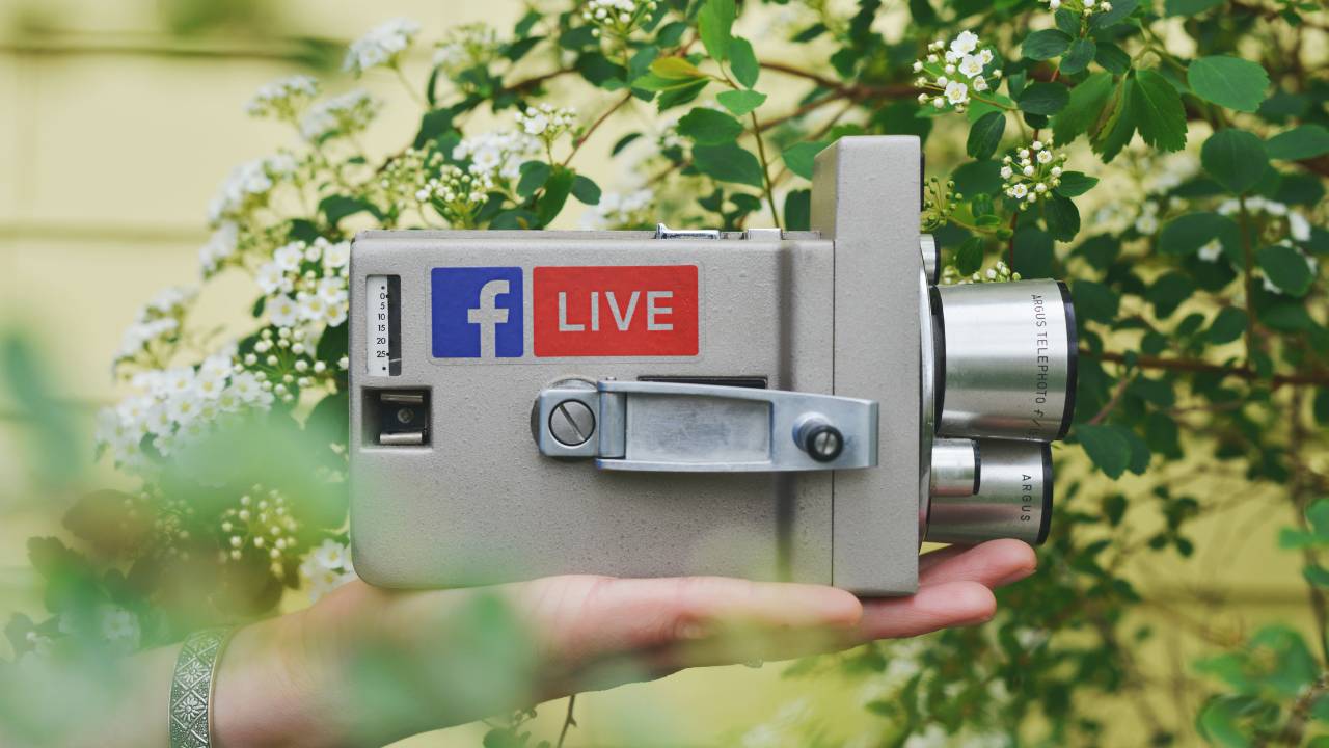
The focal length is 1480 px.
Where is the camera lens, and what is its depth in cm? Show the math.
Location: (1005, 359)
Endpoints: (1000, 284), (1010, 438)
Apparent size = sqrt((1010 - 1000)^2 + (438 - 284)^2) = 154 px
Real size: about 3.4 cm
Depth = focal length * real size / apparent size = 1480 * 3.4 / 154 = 32.7 cm
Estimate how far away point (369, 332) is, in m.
0.317
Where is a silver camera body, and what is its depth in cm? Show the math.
Location: (701, 398)
Endpoints: (350, 415), (1073, 377)
Apparent size = sqrt((1073 - 350)^2 + (415 - 377)^2) = 724 px
Real size: about 15.6 cm
Depth = focal length * real size / apparent size = 1480 * 15.6 / 724 = 31.9 cm
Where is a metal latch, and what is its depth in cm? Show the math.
Location: (702, 427)
Endpoints: (532, 420), (874, 435)
Apparent size = sqrt((874 - 532)^2 + (435 - 420)^2) = 342 px
Real size: about 7.3 cm
Depth = focal length * real size / apparent size = 1480 * 7.3 / 342 = 31.6 cm
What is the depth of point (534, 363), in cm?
31.9
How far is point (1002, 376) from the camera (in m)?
0.325
